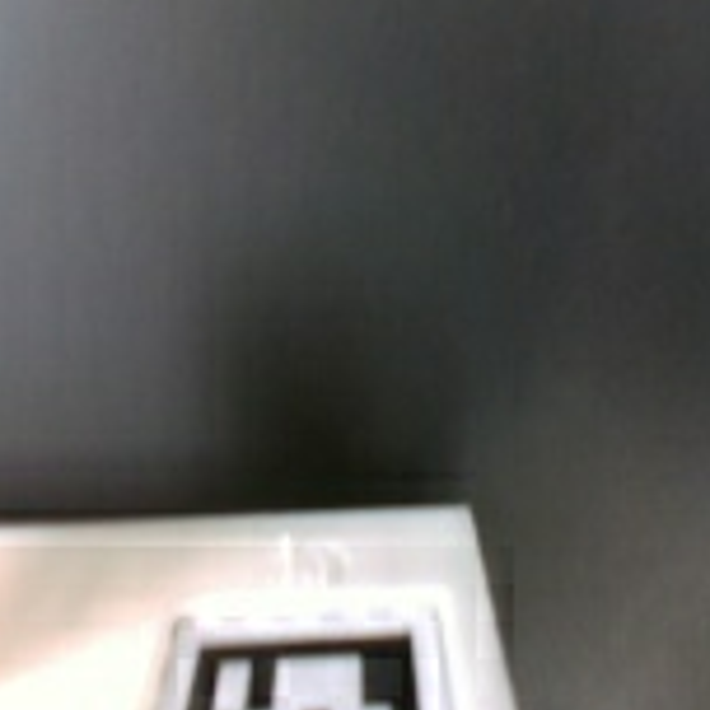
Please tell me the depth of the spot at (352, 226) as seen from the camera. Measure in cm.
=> 9.6 cm
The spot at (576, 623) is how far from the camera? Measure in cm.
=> 10.4 cm
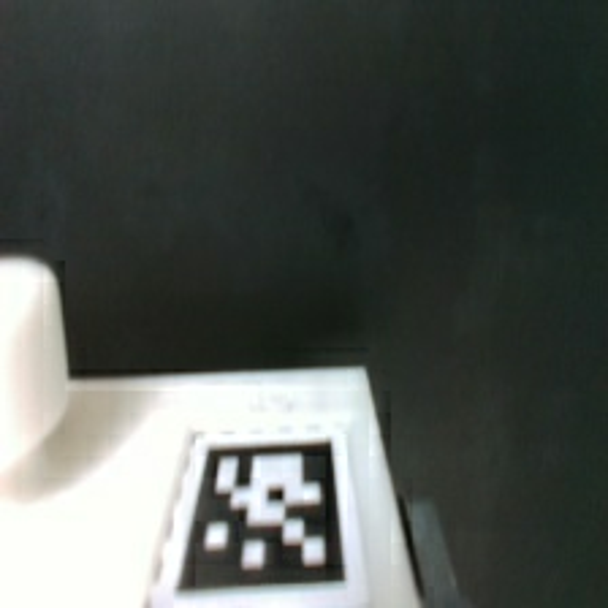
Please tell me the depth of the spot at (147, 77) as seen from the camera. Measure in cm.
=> 9.3 cm
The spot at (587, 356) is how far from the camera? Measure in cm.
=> 11.3 cm
